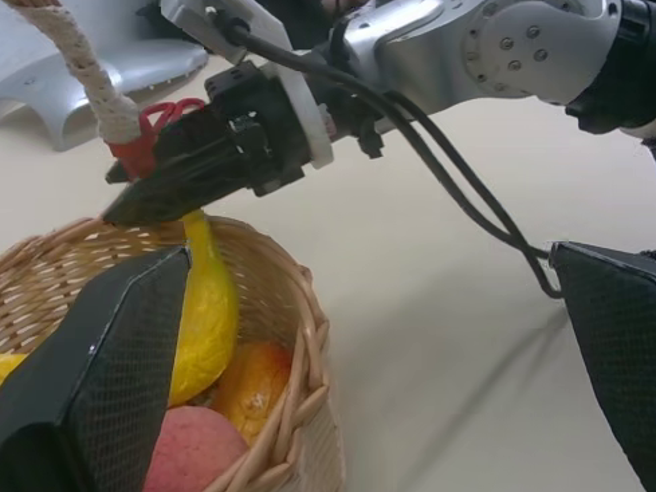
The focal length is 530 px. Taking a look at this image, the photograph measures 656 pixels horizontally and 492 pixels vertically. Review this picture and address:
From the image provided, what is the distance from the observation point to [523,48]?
0.247 m

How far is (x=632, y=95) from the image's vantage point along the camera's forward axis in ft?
0.862

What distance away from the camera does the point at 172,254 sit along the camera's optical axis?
9.6 cm

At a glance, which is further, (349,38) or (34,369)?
(349,38)

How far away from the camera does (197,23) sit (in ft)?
0.663

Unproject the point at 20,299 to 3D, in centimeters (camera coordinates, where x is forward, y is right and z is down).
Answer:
(29.8, -17.7, 3.1)

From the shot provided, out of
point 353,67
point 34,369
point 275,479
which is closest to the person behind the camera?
point 34,369

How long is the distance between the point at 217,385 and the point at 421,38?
0.201 metres

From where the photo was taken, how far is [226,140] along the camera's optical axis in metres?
0.242

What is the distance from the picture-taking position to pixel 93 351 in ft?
0.208

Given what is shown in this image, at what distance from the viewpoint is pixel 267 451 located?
0.543ft

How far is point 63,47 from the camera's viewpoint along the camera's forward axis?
7.80 inches

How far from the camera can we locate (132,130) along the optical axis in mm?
234

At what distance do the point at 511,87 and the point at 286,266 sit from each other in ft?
0.472

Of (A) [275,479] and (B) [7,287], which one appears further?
(B) [7,287]

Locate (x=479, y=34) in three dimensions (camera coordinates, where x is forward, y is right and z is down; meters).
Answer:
(0.242, 0.070, -0.099)

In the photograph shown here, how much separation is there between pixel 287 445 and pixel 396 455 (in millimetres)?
132

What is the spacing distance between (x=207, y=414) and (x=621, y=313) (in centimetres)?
18.0

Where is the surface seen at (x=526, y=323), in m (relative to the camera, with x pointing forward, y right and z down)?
(0.344, 0.127, 0.050)

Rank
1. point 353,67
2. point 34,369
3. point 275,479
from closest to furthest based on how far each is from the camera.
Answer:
1. point 34,369
2. point 275,479
3. point 353,67

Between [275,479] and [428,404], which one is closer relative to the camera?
[275,479]

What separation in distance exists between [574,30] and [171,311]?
235 mm

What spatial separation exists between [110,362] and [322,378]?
128mm
